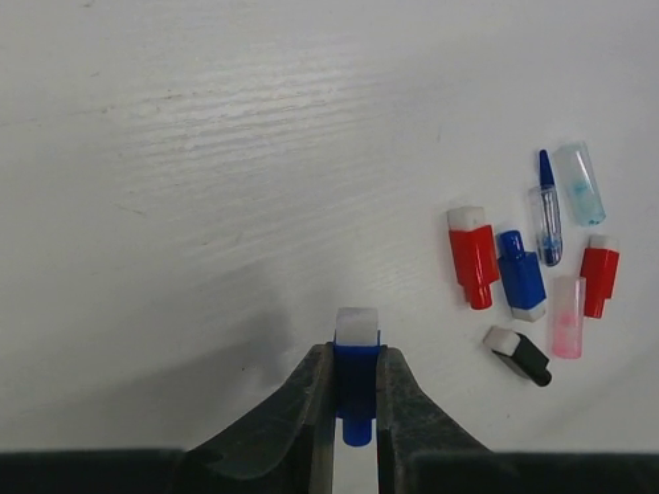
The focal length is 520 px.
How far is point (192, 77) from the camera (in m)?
0.14
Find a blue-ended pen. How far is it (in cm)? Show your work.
Location: (547, 205)
Edges: (540, 151), (552, 265)
Size in pixels = sqrt((552 - 540)^2 + (265 - 151)^2) = 115 px
True size ≈ 5.0 cm
Distance from the camera = focal length * true size / size in pixels = 520 * 5.0 / 115 = 22.6 cm
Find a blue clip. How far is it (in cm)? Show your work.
Location: (516, 264)
Edges: (511, 230), (531, 321)
Size in pixels = sqrt((531 - 511)^2 + (321 - 230)^2) = 93 px
True size ≈ 4.0 cm
Distance from the camera = focal length * true size / size in pixels = 520 * 4.0 / 93 = 22.4 cm
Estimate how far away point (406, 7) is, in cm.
17.7
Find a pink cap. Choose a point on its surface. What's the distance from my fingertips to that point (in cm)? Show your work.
Where the fingertips would meet: at (357, 355), depth ≈ 14.9 cm
Pink cap: at (569, 288), depth ≈ 24.1 cm
Ahead = object depth - fingertip depth = 24.1 - 14.9 = 9.2 cm
Right of the fingertips ≈ 9.5 cm
Down from the fingertips ≈ -2.1 cm
Distance = sqrt(ahead^2 + right^2 + down^2) = sqrt(9.2^2 + 9.5^2 + (-2.1)^2) = 13.4 cm
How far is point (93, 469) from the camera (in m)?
0.03
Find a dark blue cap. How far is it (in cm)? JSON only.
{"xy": [547, 178], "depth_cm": 22.5}
